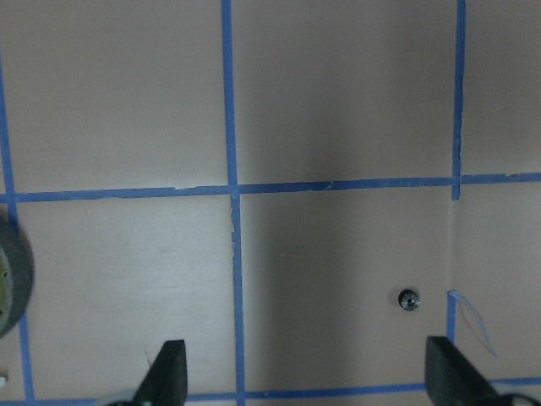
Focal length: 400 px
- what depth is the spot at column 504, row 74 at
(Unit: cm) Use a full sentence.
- Along the camera's viewing axis, the spot at column 504, row 74 is 41 cm out.
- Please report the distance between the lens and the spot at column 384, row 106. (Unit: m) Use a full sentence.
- The distance between the lens and the spot at column 384, row 106 is 0.42 m.
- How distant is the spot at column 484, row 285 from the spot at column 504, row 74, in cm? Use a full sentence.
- Going straight from the spot at column 504, row 74 to the spot at column 484, row 285 covers 23 cm.
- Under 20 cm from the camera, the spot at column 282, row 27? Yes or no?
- no
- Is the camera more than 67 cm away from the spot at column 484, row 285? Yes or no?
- no
